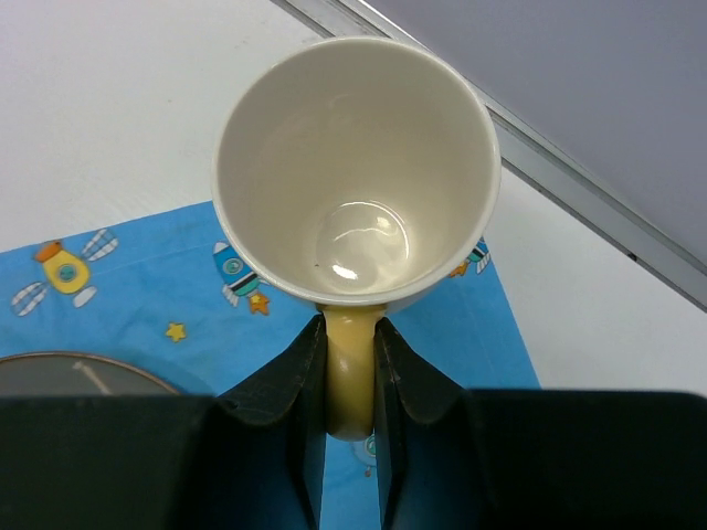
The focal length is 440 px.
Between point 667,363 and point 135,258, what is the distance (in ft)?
1.166

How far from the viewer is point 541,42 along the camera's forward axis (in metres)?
0.260

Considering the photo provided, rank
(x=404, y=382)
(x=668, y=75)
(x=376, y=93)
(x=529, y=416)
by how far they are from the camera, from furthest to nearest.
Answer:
(x=668, y=75) > (x=376, y=93) > (x=404, y=382) > (x=529, y=416)

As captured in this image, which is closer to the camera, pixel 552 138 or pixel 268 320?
pixel 268 320

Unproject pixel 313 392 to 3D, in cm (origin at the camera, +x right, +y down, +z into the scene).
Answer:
(-0.7, 2.5, 8.5)

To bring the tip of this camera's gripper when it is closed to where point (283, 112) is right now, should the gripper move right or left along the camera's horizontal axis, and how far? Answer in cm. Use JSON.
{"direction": "left", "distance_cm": 2.1}

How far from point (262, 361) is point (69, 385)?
0.344ft

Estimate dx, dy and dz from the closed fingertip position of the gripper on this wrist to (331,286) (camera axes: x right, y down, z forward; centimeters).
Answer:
(-0.7, -1.2, 1.5)

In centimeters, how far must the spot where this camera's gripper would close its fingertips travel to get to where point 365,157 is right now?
6.0

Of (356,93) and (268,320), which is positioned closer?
(356,93)

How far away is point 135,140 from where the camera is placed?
0.290m

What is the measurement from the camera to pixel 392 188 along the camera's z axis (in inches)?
6.42

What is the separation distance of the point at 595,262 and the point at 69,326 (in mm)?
345

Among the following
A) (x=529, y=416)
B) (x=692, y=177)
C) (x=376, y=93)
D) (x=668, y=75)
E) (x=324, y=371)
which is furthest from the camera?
(x=692, y=177)

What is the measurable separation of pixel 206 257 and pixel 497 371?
0.198 meters

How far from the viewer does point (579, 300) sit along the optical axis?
29.4 centimetres

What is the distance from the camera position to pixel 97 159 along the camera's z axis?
28.5 cm

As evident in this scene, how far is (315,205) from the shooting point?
164mm

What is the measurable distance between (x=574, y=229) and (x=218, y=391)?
262mm

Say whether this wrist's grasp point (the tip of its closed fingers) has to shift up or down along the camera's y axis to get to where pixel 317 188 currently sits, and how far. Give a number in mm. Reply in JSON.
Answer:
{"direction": "up", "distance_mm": 48}

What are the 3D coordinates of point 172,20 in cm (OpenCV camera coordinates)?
(-13.0, -17.8, 31.6)

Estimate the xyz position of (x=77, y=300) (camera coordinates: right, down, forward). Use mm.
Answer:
(-165, 23, 261)

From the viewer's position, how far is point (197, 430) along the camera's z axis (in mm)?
35

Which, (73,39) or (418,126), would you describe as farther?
(73,39)

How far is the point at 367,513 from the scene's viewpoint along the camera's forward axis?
0.808ft

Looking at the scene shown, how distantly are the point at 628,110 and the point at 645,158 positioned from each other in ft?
0.125

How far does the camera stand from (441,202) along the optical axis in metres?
0.147
